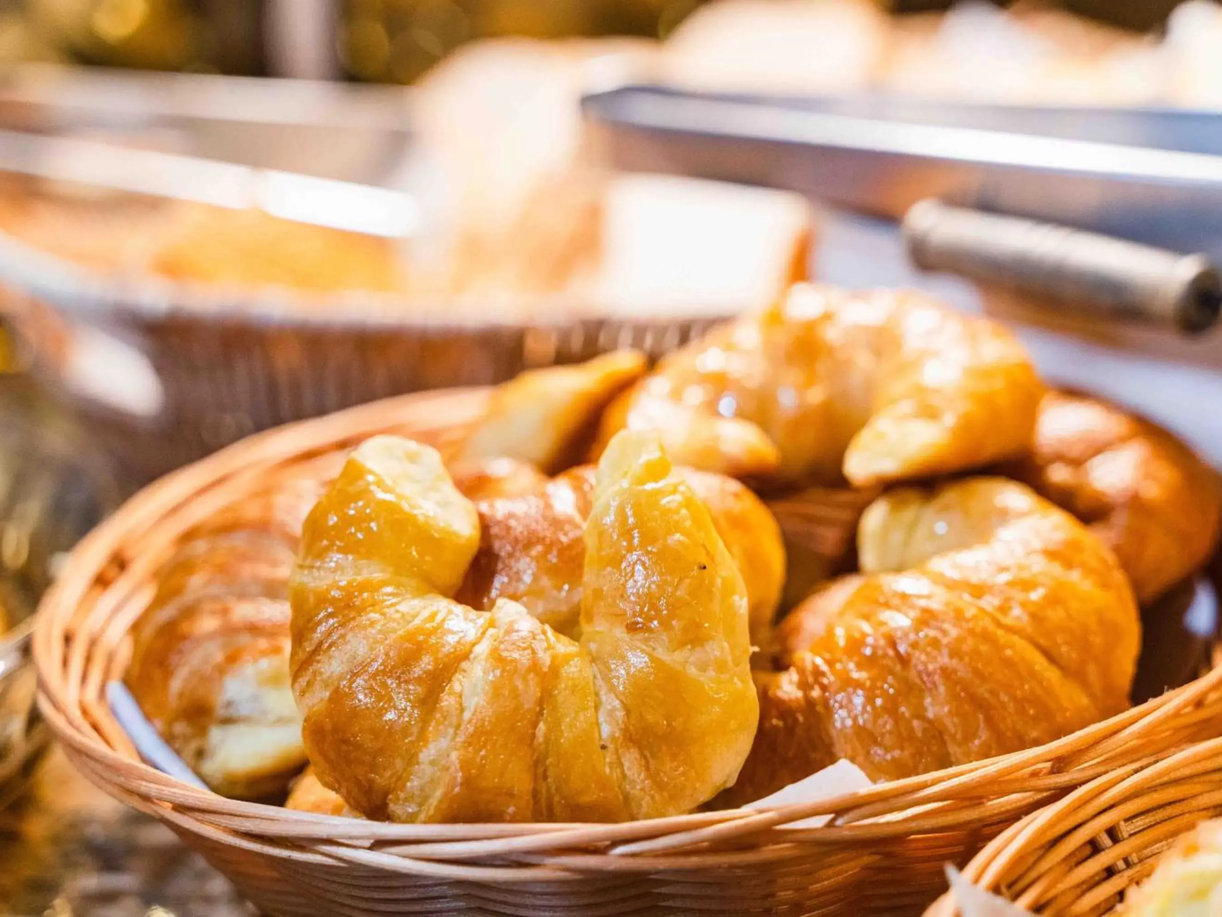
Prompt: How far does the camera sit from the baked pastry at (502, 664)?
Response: approximately 33.2 centimetres

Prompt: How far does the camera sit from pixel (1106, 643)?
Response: approximately 37.2 centimetres

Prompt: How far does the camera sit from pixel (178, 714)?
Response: approximately 38.9 centimetres

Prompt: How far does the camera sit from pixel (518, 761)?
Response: approximately 33.0 centimetres

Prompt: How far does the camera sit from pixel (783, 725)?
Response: approximately 36.0 centimetres

